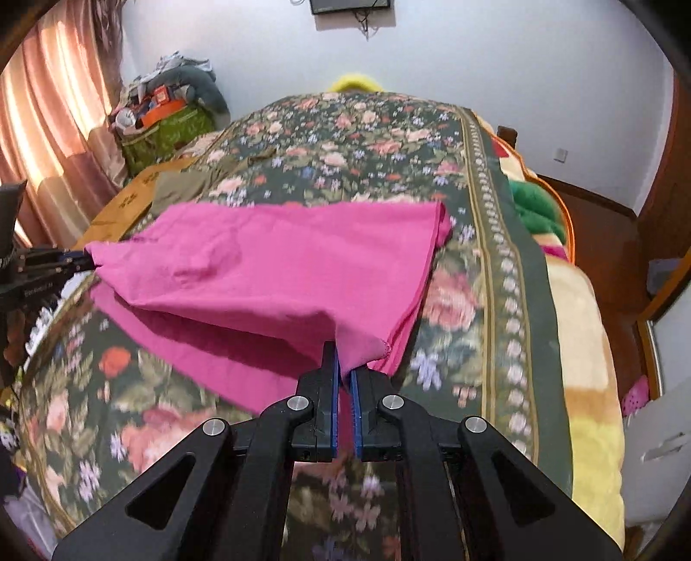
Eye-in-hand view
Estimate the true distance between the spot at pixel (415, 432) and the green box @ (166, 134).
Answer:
1753mm.
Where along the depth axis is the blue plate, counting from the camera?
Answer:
Blue plate not found.
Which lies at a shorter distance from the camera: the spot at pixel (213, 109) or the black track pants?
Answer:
No black track pants visible.
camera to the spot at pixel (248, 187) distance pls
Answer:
361mm.
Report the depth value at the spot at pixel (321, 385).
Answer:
89mm.
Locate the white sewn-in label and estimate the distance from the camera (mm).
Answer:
Not in view.
